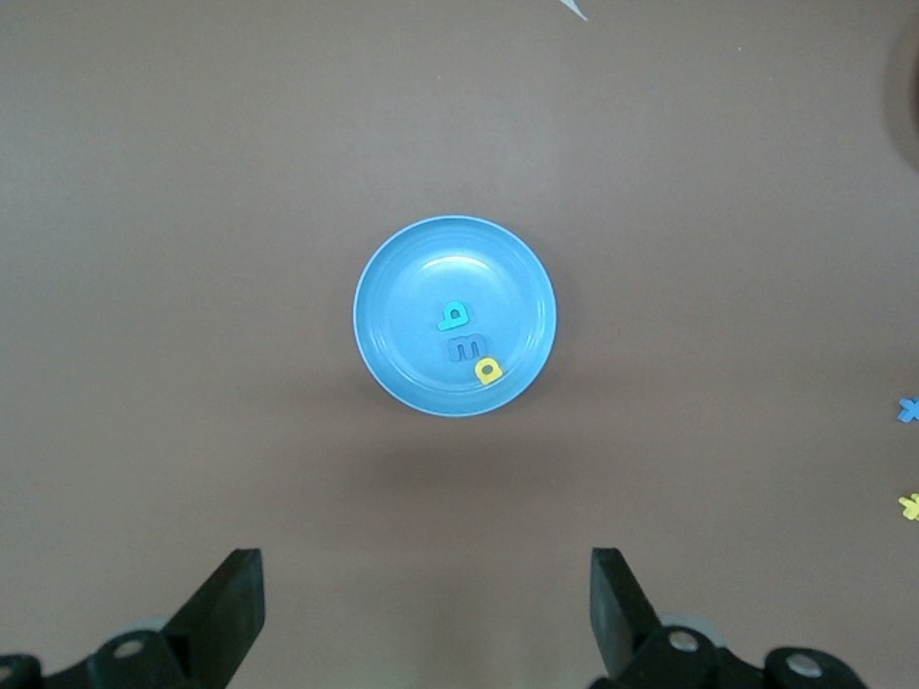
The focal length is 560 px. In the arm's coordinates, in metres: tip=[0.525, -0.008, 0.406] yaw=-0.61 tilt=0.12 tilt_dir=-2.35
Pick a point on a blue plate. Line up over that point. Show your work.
Blue plate: at (417, 272)
Spot straight below the gripper: (461, 331)
Gap right in the image: about -0.043 m
Gap up in the image: about 0.060 m
Image right, in the arm's axes = (cos(yaw), sin(yaw)) = (cos(-0.61), sin(-0.61)) = (0.820, -0.573)
Image up, in the arm's axes = (-sin(yaw), cos(yaw)) = (0.573, 0.820)
Move = gap right * image right + gap up * image up = -0.043 * (0.820, -0.573) + 0.060 * (0.573, 0.820) = (-0.001, 0.074) m
Target = tip + move = (0.525, -0.008) + (-0.001, 0.074) = (0.524, 0.066) m
Distance to move = sqrt((-0.001)^2 + 0.074^2) = 0.074 m
Lined up already (within 0.02 m)? 0.074 >= 0.02, so no
